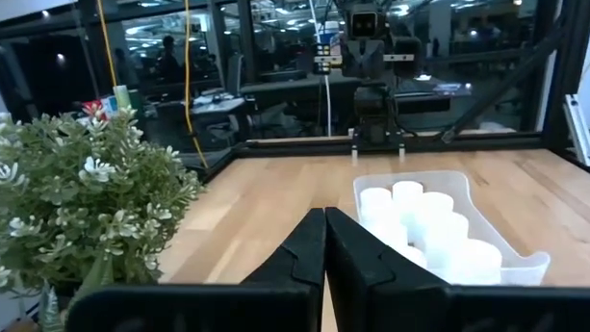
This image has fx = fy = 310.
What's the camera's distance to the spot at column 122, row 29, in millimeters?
I'd say 3443mm.
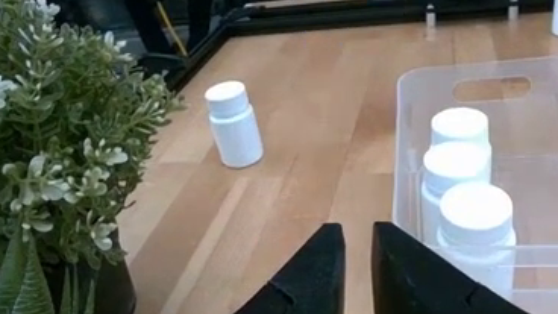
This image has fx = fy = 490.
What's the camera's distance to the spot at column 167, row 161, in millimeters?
I'd say 502mm.
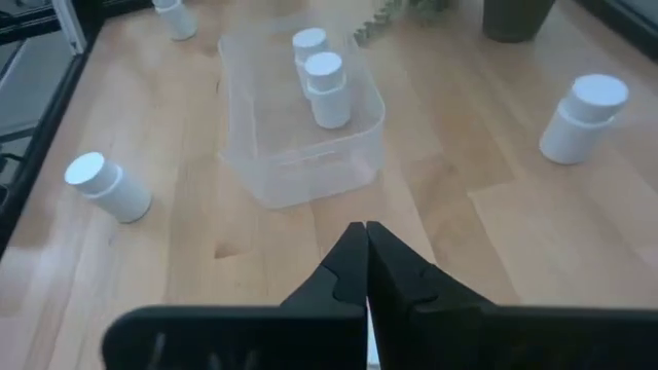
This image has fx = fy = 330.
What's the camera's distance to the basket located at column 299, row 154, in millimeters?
I'd say 249mm.
